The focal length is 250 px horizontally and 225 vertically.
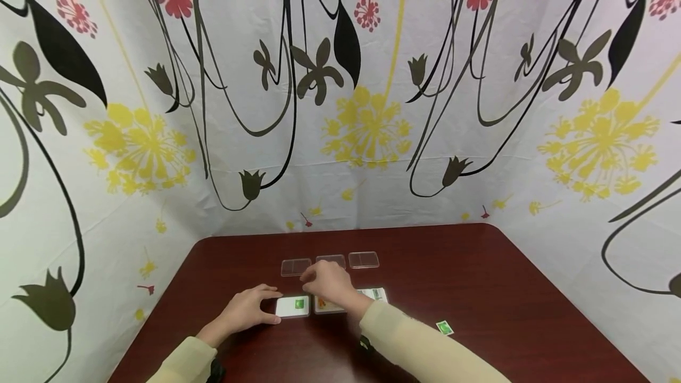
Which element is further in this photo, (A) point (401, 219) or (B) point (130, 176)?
(A) point (401, 219)

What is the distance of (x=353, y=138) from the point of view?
2.230 ft

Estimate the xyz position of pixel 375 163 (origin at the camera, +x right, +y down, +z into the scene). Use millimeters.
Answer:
(113, -87, 713)

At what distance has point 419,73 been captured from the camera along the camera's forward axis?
23.26 inches

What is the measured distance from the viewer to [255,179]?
2.294 ft

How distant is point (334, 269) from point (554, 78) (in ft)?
2.31

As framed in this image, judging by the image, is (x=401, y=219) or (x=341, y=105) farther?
(x=401, y=219)

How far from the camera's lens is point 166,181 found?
636mm

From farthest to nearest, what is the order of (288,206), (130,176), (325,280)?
(288,206)
(130,176)
(325,280)

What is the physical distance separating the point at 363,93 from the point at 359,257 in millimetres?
493

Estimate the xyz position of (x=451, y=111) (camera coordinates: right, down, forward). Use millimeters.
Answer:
(298, -227, 648)

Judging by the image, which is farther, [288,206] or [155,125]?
[288,206]

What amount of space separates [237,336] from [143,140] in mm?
515

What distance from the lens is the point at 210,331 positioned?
0.45 metres

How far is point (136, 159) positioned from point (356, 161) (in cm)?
52.2

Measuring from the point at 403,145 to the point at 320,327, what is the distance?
0.53 meters

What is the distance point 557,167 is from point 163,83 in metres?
0.97

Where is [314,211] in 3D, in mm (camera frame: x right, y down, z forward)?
(-65, 71, 802)

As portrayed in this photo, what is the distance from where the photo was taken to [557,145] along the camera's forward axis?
0.63 metres

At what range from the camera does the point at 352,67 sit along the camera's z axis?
57.4 centimetres

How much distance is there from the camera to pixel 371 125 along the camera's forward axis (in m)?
0.65

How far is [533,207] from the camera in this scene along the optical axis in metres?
0.71

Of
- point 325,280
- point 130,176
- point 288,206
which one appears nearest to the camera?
point 325,280
